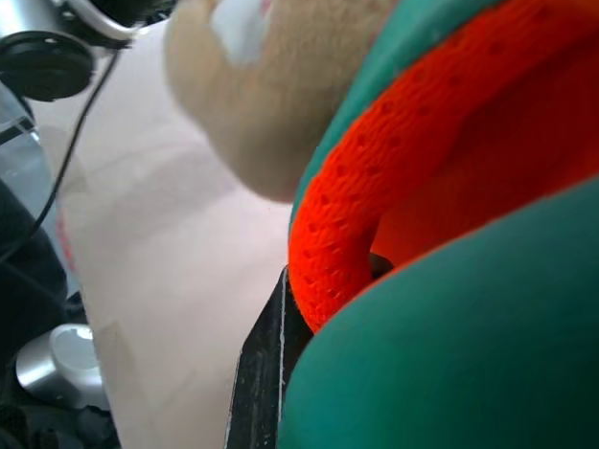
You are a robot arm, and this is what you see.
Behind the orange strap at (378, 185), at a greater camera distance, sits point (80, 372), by 327 millimetres.
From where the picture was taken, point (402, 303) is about 61 millimetres away.
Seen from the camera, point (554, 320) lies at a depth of 52 millimetres.
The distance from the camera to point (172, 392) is 238 millimetres.
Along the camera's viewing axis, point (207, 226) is 313 millimetres out.
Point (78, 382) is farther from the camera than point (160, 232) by 68 millimetres.
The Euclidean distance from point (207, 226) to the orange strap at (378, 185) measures 267 millimetres.
